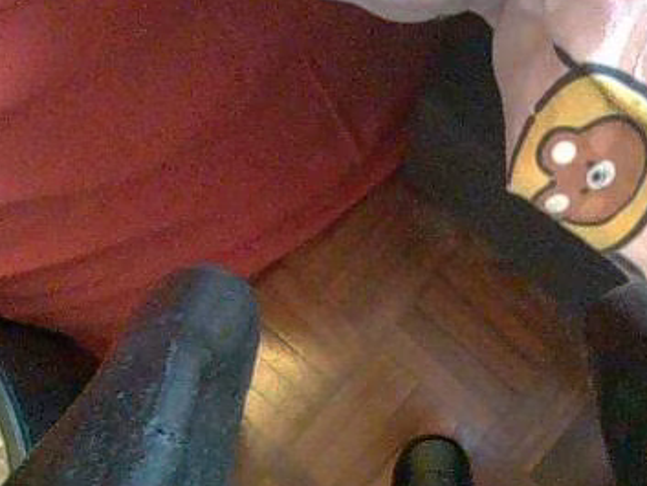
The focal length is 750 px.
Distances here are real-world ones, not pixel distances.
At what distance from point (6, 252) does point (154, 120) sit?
10.8cm

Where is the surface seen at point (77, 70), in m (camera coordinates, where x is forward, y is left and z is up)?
(0.325, 0.105, 0.073)

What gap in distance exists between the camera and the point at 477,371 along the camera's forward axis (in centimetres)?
64.4

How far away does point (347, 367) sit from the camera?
0.652 meters

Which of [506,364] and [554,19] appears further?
[506,364]

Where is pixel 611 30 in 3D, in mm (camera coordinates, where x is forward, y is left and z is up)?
(260, -102, 76)

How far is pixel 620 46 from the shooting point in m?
0.260

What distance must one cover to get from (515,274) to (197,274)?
0.589 m

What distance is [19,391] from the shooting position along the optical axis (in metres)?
0.423

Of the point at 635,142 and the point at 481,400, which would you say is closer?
the point at 635,142

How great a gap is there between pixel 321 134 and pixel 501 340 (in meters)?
0.260

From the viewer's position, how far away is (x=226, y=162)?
0.468 m

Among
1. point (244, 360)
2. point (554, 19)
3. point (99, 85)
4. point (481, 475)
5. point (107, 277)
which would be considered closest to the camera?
point (244, 360)

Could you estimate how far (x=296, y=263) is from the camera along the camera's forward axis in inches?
26.30

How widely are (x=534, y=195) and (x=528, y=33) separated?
0.063 metres

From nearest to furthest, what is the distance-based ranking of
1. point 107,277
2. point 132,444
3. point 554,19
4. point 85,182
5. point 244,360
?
point 132,444 < point 244,360 < point 554,19 < point 85,182 < point 107,277

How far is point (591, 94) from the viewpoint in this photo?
0.886 ft

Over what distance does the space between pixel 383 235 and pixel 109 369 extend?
1.969 ft

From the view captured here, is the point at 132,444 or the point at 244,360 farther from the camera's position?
the point at 244,360

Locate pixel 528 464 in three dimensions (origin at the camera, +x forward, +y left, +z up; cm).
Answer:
(62.7, -17.7, -19.3)

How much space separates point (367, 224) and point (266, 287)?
0.348 ft

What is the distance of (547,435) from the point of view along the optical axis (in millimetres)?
631

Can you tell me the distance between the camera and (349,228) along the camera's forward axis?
2.194 feet
